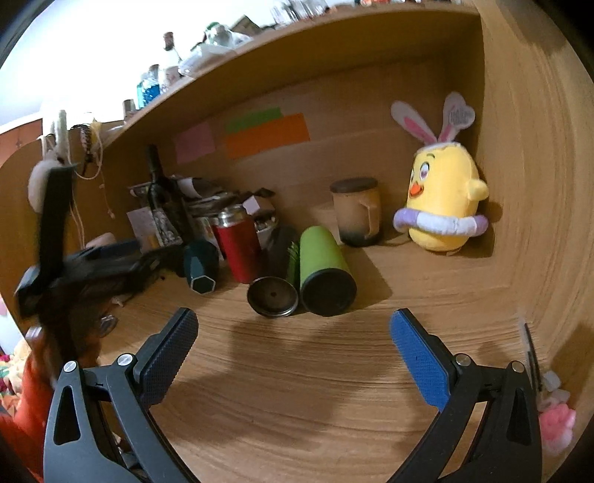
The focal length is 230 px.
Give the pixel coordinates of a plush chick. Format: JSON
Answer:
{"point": [442, 208]}
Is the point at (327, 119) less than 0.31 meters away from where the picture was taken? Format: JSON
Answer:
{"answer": false}
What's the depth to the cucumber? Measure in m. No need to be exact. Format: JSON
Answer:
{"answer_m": null}
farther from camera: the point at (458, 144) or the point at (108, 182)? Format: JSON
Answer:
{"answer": "point at (108, 182)"}
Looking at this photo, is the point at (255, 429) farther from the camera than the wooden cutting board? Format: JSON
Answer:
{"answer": null}
